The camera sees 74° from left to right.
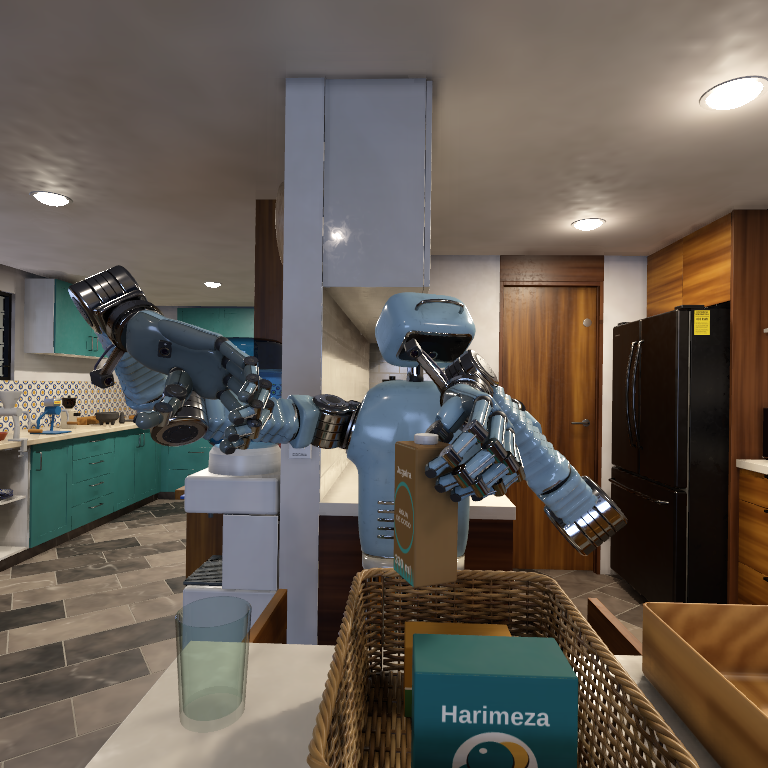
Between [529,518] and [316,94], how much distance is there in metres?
3.079

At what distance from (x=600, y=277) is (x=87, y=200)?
323.1 centimetres

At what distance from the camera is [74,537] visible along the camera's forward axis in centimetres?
427.3

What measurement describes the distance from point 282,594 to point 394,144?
1.298 meters

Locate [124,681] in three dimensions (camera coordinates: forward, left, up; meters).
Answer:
(2.239, 1.145, -1.313)

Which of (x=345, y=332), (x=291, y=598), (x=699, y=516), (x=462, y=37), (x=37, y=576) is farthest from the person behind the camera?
(x=37, y=576)

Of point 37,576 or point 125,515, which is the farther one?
point 125,515

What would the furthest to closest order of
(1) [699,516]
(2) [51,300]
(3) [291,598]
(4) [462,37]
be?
(2) [51,300]
(1) [699,516]
(3) [291,598]
(4) [462,37]

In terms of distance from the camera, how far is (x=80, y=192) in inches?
99.74

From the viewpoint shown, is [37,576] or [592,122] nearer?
[592,122]

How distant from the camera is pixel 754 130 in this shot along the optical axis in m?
1.842

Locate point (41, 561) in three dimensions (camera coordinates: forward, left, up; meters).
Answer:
(3.710, 2.505, -1.298)

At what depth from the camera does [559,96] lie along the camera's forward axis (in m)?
1.643

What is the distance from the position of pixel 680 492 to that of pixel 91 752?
2859 millimetres

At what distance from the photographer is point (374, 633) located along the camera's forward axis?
2.077 ft

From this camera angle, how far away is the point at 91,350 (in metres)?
4.811

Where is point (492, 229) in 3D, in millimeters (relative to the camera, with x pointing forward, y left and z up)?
(3043, -651, 927)

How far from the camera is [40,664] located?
7.754ft

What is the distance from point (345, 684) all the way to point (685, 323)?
2.836m

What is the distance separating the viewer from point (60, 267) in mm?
4214

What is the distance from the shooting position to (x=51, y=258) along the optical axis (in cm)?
390.8

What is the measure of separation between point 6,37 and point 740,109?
225.7cm

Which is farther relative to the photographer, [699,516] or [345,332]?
[699,516]
